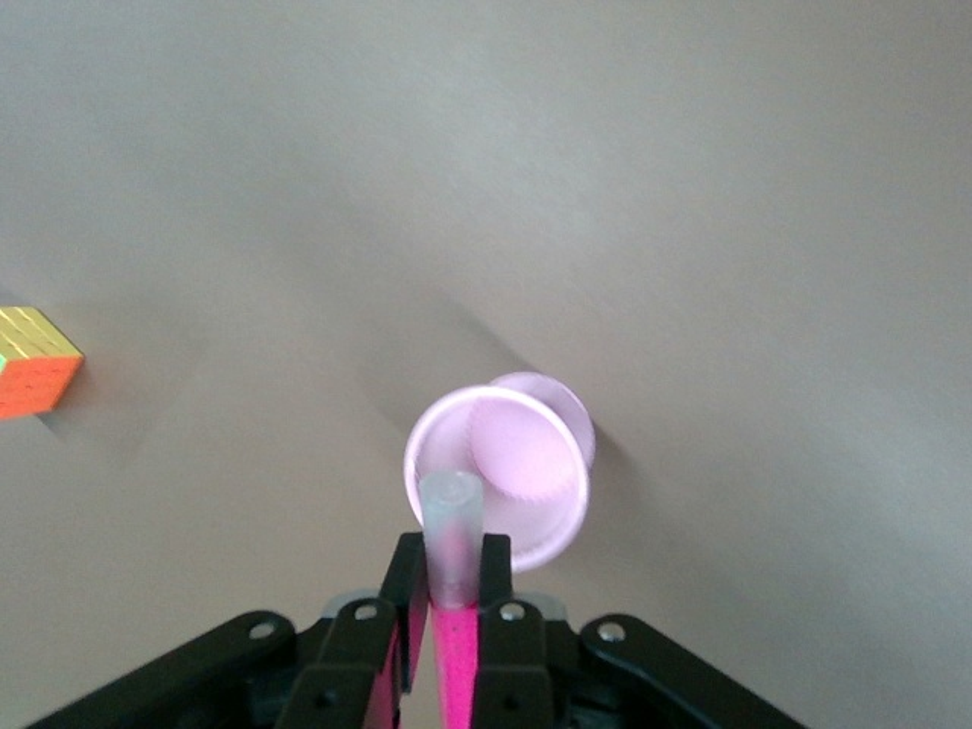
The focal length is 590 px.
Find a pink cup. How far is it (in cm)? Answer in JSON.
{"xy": [518, 432], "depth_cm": 35.5}
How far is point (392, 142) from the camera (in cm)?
36.8
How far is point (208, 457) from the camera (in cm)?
42.9
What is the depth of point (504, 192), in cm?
35.3
